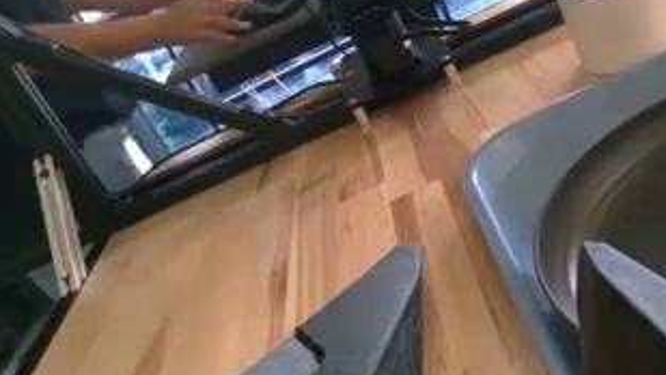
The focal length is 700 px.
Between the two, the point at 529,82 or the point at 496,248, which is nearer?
the point at 496,248

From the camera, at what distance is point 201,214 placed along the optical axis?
2.436 ft

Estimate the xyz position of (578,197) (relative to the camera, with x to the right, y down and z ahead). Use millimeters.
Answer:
(140, 6, 383)

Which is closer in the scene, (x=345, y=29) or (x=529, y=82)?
(x=529, y=82)

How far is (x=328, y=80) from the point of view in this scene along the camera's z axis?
0.861 meters

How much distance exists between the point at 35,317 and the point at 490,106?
47.3 centimetres

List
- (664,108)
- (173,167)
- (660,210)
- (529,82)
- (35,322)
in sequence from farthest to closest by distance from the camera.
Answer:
(173,167) → (35,322) → (529,82) → (664,108) → (660,210)

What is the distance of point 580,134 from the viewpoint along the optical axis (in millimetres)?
492

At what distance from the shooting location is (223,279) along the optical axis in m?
0.589

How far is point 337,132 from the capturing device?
30.06 inches

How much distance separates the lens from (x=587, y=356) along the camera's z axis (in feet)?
0.316

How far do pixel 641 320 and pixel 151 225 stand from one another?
2.448 ft

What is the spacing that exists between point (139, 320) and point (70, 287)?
0.168 metres

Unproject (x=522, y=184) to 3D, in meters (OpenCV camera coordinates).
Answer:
(0.133, -0.002, 0.476)

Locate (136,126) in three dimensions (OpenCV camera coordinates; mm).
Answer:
(-232, -76, 890)

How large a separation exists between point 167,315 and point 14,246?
389 mm

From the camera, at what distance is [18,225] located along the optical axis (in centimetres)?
92.3

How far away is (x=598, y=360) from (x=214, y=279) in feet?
1.716

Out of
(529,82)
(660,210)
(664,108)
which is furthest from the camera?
(529,82)

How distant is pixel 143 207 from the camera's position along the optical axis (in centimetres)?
82.1

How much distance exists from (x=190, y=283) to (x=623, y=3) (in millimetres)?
423

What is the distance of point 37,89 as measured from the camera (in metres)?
0.790

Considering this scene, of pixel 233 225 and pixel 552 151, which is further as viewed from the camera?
pixel 233 225
